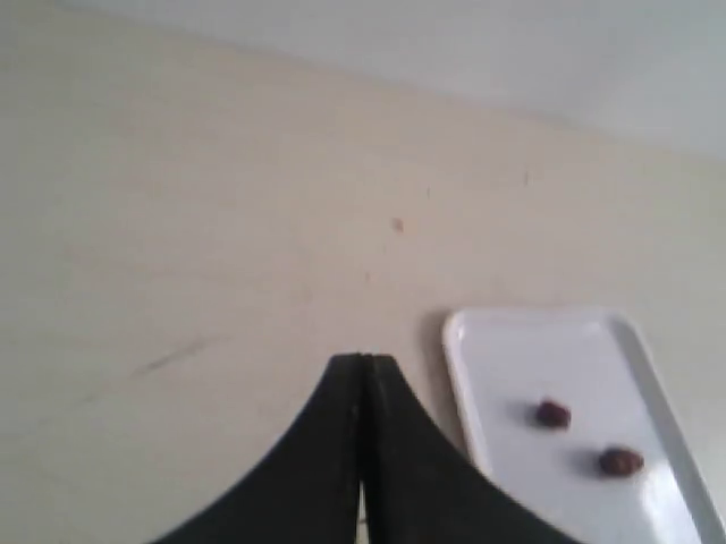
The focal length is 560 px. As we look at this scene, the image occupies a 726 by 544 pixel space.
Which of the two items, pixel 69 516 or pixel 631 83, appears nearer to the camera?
pixel 69 516

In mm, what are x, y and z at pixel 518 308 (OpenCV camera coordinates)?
(133, 53, 474)

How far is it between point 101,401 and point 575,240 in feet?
1.420

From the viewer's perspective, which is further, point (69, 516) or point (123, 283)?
point (123, 283)

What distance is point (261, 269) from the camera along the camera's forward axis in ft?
1.449

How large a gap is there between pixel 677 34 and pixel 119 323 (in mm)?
598

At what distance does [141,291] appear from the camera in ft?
1.336

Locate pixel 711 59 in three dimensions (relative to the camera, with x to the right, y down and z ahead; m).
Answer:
(0.379, -0.203, 0.609)

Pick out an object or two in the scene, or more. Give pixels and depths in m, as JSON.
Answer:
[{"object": "tray", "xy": [533, 353], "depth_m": 0.450}]

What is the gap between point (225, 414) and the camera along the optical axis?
0.368m

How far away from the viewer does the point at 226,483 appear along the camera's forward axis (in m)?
0.344

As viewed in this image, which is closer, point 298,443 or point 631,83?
point 298,443

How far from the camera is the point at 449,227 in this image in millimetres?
523

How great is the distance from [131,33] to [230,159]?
193 millimetres

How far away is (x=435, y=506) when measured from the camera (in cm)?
6.5

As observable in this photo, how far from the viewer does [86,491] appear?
12.78 inches

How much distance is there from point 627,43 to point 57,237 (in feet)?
1.884

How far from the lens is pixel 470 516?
62 millimetres
